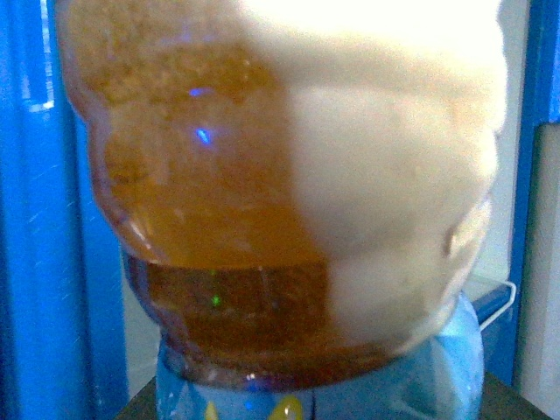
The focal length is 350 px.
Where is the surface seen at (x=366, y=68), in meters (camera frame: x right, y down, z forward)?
(0.024, -0.040, 0.096)

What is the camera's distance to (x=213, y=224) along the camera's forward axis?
8.2cm

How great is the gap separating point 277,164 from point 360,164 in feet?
0.076

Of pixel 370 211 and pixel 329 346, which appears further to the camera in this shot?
pixel 370 211

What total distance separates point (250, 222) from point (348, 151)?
32mm

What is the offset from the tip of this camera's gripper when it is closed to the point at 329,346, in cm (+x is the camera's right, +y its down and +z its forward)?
(0.1, 0.2, -3.6)

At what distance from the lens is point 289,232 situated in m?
0.085

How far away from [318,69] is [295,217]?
0.039 metres

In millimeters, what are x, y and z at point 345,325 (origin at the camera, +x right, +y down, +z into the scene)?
(13, 22, 68)

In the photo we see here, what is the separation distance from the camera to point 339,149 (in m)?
0.089

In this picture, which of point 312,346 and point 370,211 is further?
point 370,211

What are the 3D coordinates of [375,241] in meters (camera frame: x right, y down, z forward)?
(0.027, 0.008, 0.098)

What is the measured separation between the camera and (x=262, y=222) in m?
0.083

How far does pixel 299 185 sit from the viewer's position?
0.085m

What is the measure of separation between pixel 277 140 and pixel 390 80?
43 millimetres

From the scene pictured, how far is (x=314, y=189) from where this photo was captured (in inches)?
3.38

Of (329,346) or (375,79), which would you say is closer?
(329,346)

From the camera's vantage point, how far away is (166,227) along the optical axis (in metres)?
0.082

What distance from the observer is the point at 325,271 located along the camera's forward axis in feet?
0.251

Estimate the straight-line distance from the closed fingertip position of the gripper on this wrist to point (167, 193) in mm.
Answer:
48

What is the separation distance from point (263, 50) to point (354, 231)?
51 millimetres

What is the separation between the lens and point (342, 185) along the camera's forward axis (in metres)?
0.089
